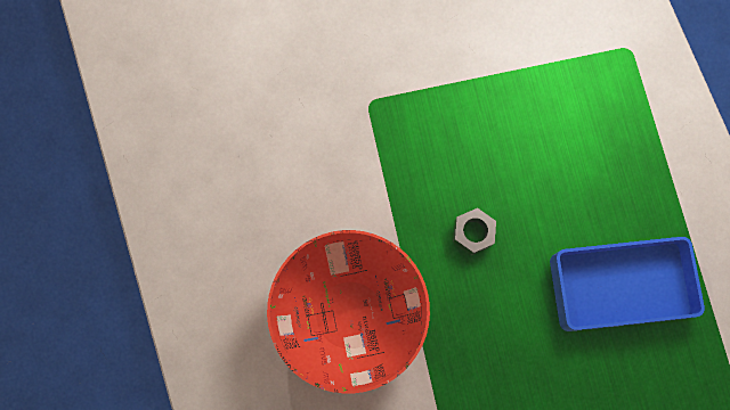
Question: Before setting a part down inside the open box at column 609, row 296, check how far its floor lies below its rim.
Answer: roughly 25 mm

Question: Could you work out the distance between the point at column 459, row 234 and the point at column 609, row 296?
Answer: roughly 160 mm

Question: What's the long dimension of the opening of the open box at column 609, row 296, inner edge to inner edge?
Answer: roughly 125 mm

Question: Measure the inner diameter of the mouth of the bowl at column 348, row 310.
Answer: roughly 140 mm

